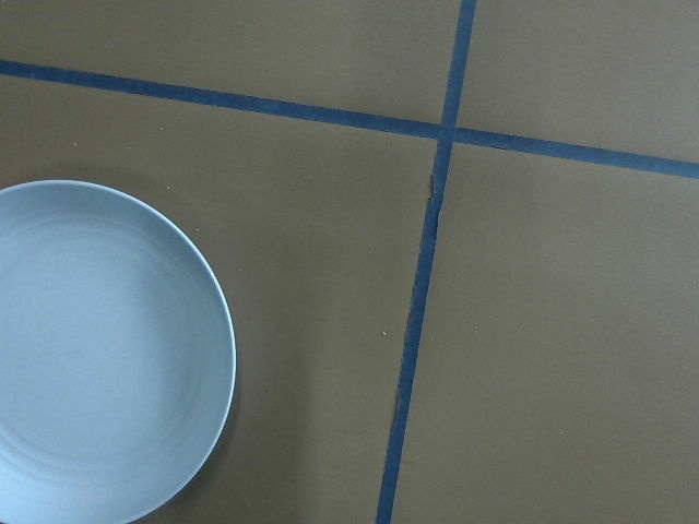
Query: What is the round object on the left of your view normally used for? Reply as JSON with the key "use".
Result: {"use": "holding or serving food"}
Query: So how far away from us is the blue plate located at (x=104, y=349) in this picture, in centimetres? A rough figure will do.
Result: 34 cm.
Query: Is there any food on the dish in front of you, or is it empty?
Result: It's empty.
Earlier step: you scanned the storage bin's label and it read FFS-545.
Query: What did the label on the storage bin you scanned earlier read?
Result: FFS-545
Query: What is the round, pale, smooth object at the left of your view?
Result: It is a light blue plate or shallow dish.
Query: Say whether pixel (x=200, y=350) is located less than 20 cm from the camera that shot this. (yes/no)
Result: No.
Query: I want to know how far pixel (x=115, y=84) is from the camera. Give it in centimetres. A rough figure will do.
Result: 34 cm.
